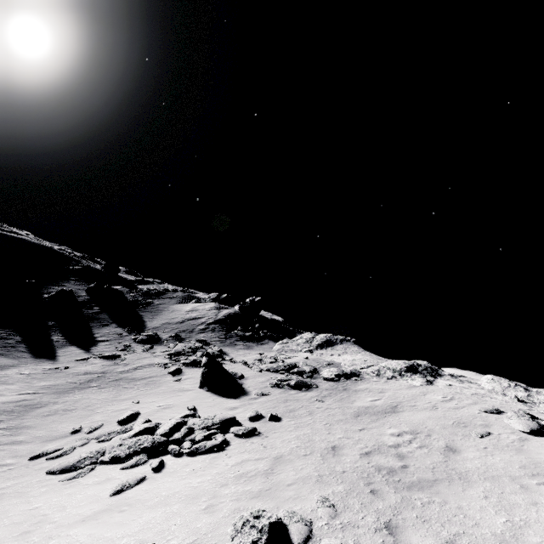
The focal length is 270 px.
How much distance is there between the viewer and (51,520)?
7109 millimetres

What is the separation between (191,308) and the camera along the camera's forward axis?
4144 cm

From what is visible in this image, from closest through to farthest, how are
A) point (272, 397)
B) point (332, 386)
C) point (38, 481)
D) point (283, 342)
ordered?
1. point (38, 481)
2. point (272, 397)
3. point (332, 386)
4. point (283, 342)

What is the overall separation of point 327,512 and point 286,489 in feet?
4.78

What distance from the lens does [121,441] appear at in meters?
11.2

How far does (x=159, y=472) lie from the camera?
360 inches

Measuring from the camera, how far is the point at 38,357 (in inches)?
947

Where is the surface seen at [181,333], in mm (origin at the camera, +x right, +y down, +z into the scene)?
(-11087, 7547, 33312)

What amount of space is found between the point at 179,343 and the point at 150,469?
68.2 feet

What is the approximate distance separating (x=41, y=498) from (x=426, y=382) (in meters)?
20.6

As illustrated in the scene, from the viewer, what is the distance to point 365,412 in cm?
1395

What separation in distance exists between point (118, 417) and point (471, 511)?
51.4 feet

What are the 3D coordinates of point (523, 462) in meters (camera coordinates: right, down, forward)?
(8.26, 6.28, 8.95)

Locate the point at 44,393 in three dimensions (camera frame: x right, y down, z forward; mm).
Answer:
(-14851, 7967, 17766)

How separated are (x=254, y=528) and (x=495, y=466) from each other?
8.17m

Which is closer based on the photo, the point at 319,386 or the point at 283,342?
the point at 319,386

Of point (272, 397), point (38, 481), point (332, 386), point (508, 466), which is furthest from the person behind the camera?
point (332, 386)

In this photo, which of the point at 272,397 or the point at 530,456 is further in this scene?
the point at 272,397

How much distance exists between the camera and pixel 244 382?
19.7 meters

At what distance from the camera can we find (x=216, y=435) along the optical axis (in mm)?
11320

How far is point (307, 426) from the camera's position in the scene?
1214 centimetres

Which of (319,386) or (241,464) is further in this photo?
(319,386)

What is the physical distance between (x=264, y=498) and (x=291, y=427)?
501 centimetres
